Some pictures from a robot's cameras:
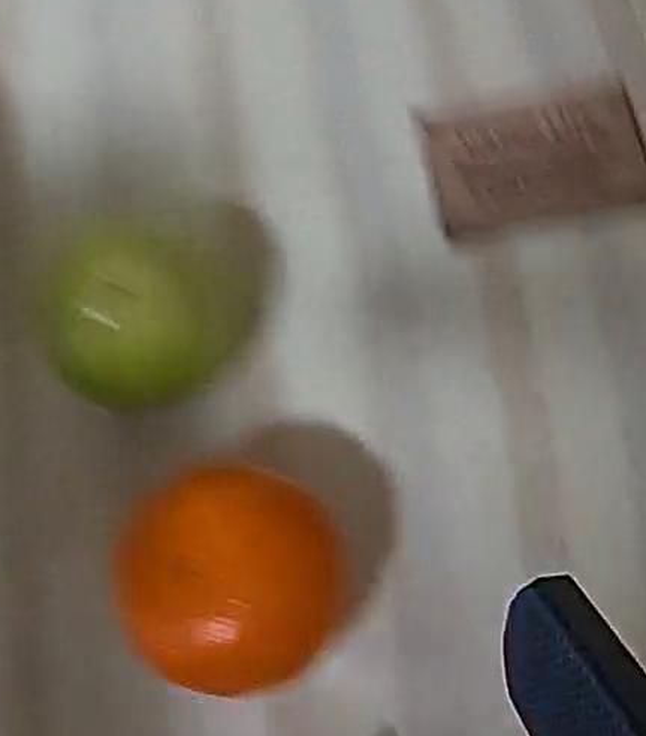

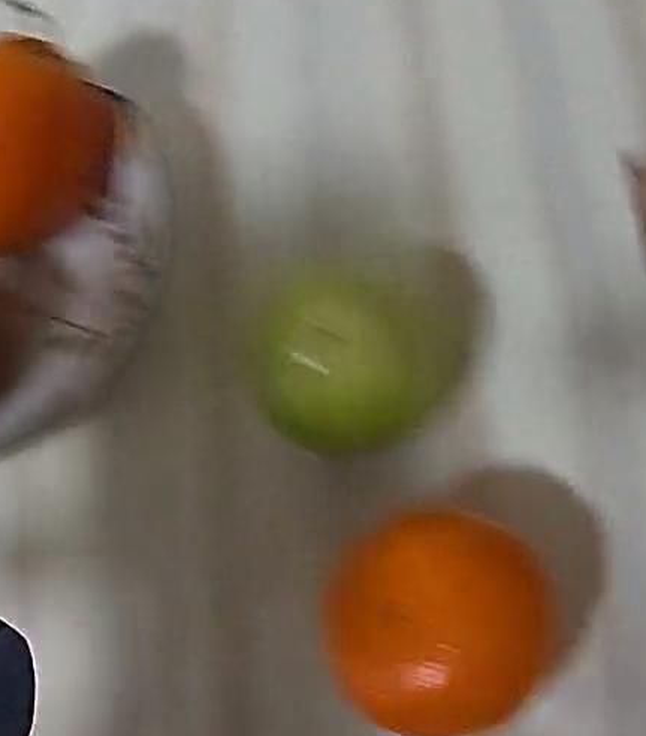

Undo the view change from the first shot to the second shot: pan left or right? right
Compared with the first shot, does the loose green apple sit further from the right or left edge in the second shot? left
